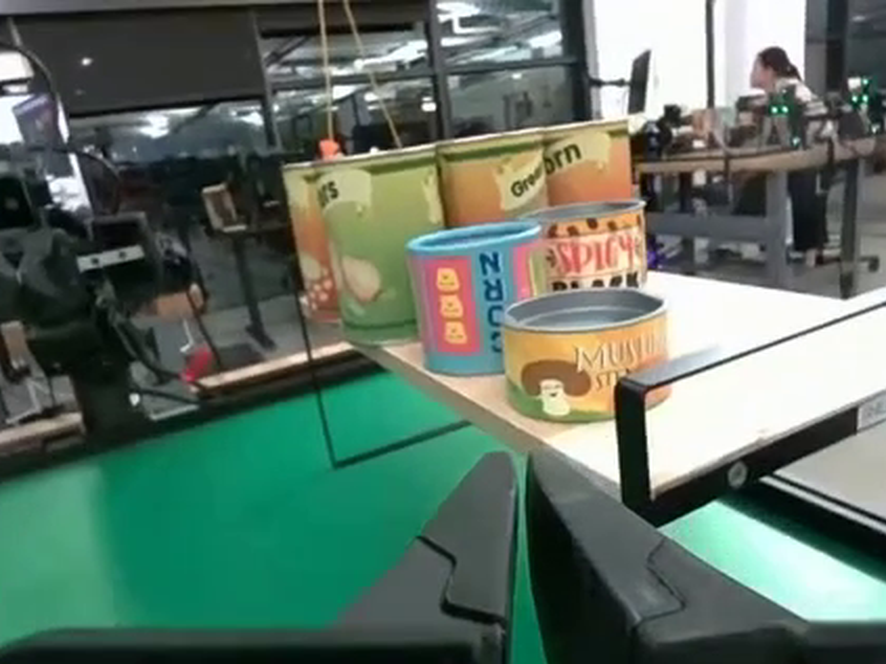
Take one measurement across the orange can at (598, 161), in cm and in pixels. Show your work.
Actual size ≈ 5.2 cm
Opposite edges: (545, 166), (629, 159)
Size in the image = sqrt((629 - 545)^2 + (166 - 159)^2) = 84 px
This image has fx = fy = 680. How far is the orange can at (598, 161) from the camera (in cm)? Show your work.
Depth = focal length * actual size / size in the image = 680 * 5.2 / 84 = 42.1 cm
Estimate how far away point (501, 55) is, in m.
4.386
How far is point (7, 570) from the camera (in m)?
0.443
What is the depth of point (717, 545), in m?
0.388
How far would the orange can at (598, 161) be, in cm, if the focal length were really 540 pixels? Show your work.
Depth = focal length * actual size / size in the image = 540 * 5.2 / 84 = 33.4 cm
